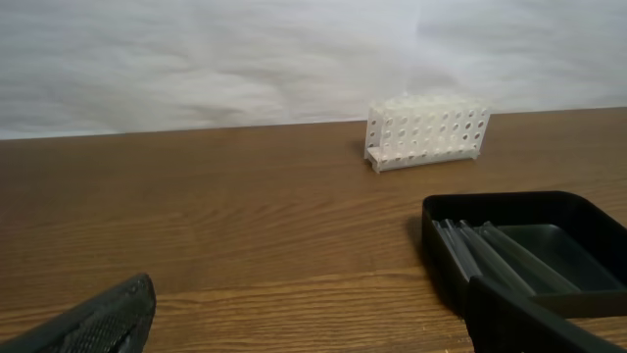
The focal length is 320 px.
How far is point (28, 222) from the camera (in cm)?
38.3
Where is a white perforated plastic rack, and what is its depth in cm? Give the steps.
Position in the image: (425, 127)
Opposite edges: (367, 137), (488, 120)
Span in the image = sqrt((488 - 367)**2 + (137 - 120)**2) = 122 px
Physical span ~ 18.1 cm
Distance = focal length * physical span / span in the image = 320 * 18.1 / 122 = 47.5 cm
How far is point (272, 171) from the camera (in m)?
0.485
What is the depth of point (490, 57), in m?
0.608
